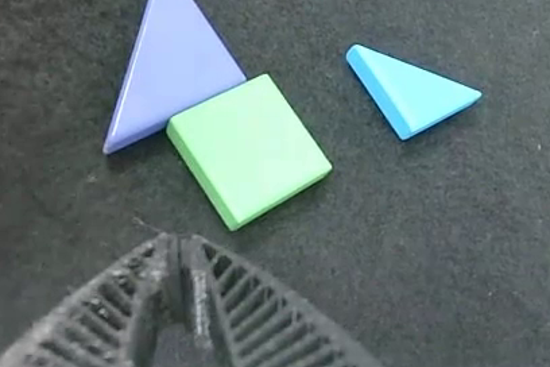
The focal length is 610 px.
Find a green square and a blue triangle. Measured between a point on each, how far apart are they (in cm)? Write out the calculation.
Green square: pixel (250, 147), depth ~ 17.3 cm
Blue triangle: pixel (413, 92), depth ~ 19.8 cm
Gap across the image ~ 5.7 cm
Depth gap = 19.8 - 17.3 = 2.5 cm
Total distance = sqrt(gap across the image**2 + depth gap**2) = sqrt(5.7**2 + 2.5**2) = 6.2 cm
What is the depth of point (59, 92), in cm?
17.2
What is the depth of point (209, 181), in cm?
16.7
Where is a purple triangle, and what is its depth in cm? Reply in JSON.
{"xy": [171, 61], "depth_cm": 17.8}
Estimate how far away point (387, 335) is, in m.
0.17
